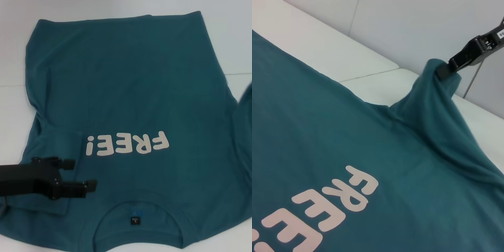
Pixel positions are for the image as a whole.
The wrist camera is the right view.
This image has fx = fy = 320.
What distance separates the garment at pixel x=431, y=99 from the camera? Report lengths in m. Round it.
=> 0.51 m, roughly.
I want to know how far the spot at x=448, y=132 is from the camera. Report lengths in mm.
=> That's 498 mm.
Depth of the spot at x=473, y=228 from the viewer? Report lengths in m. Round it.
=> Somewhere near 0.38 m.
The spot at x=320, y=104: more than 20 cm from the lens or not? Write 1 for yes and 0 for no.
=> 1
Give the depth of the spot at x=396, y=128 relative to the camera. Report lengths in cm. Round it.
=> Roughly 52 cm from the viewpoint.
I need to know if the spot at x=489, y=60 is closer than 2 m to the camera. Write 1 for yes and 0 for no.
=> 1
